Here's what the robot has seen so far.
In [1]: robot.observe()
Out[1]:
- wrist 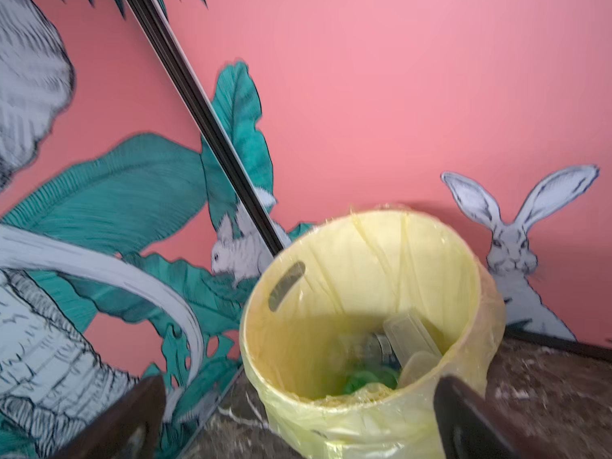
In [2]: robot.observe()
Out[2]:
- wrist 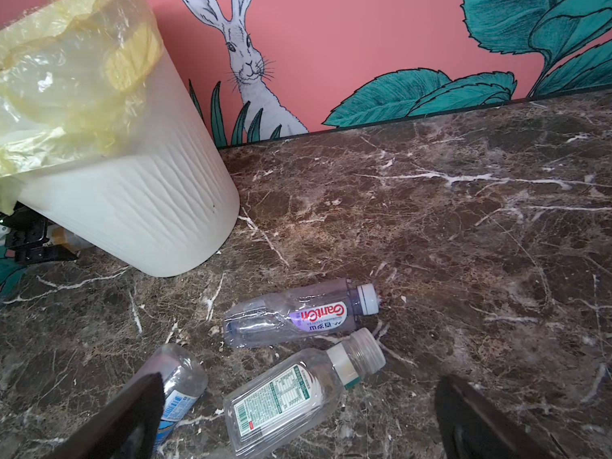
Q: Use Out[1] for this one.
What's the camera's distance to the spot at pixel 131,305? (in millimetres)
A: ~518 millimetres
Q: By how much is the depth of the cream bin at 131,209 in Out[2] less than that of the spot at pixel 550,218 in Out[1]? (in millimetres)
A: 67 millimetres
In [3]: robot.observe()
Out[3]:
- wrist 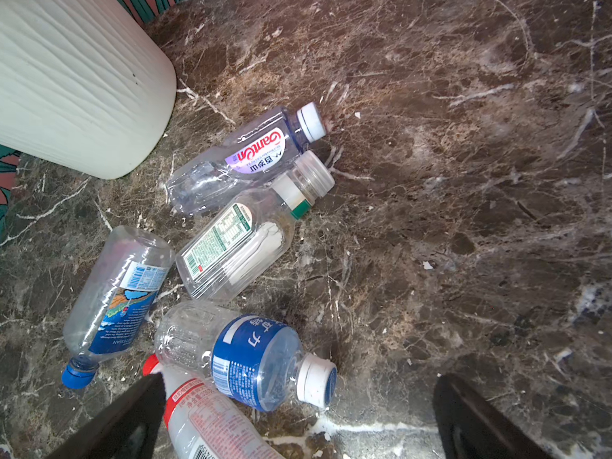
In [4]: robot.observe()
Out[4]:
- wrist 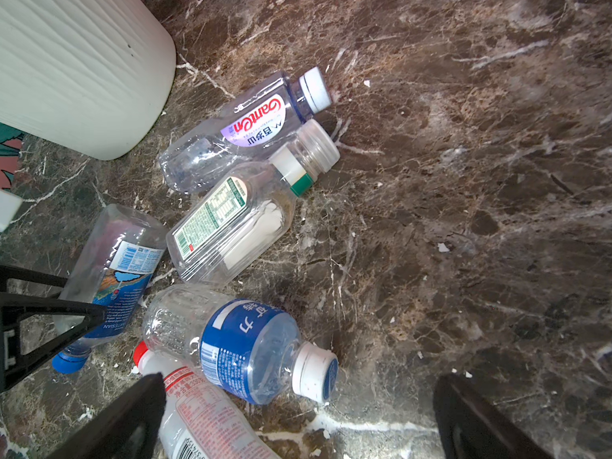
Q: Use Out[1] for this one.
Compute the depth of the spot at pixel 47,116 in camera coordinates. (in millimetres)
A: ~421 millimetres
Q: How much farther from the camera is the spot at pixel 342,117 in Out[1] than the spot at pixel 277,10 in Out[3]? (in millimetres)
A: 92 millimetres
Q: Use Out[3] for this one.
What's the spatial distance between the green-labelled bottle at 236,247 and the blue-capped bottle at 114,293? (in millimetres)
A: ~158 millimetres
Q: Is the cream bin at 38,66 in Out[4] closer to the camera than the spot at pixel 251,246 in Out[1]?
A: yes
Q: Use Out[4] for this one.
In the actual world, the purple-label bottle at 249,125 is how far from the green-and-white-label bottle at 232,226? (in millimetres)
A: ~89 millimetres
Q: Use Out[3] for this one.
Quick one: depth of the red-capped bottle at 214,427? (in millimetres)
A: ~213 millimetres
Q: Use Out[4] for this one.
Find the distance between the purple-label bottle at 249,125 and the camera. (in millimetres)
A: ~240 millimetres
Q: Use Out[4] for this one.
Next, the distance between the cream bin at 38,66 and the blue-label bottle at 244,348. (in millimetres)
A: ~340 millimetres
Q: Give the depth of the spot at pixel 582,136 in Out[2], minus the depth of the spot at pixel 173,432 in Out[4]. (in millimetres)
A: 205 millimetres
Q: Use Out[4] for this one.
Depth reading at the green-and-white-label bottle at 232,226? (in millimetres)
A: ~212 millimetres
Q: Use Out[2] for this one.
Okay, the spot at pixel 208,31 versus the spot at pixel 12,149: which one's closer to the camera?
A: the spot at pixel 12,149
